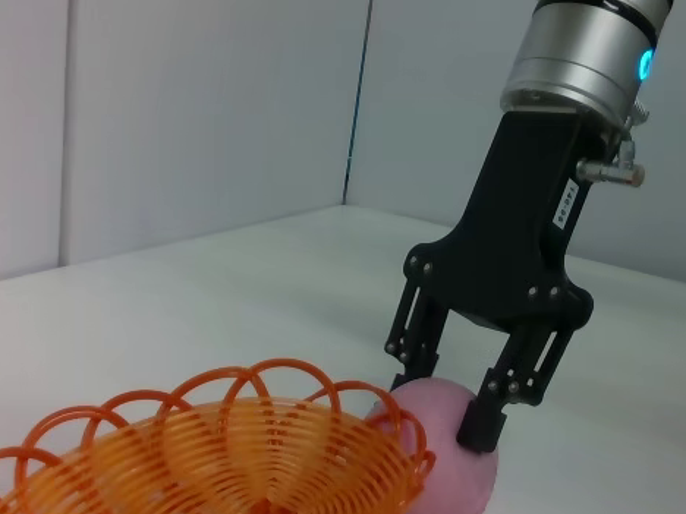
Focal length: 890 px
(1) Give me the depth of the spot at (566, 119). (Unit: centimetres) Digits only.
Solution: 31.9
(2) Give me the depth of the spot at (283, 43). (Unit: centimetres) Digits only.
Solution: 74.6
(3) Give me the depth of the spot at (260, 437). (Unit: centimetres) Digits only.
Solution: 33.0
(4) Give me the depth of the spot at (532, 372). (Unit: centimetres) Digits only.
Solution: 31.9
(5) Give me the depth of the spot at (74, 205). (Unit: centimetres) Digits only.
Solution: 59.2
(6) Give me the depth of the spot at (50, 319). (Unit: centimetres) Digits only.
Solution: 50.7
